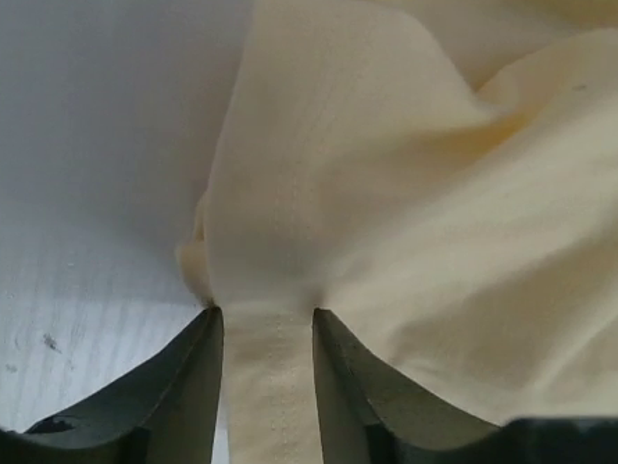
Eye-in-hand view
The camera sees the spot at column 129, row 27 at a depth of 10.8 cm.
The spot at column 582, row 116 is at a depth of 13.8 cm.
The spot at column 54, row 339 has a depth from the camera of 14.0 cm.
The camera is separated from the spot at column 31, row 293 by 13.1 cm.
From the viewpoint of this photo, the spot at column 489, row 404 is 17.4 cm away.
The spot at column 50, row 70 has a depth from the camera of 10.6 cm.
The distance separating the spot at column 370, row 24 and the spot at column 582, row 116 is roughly 5.8 cm.
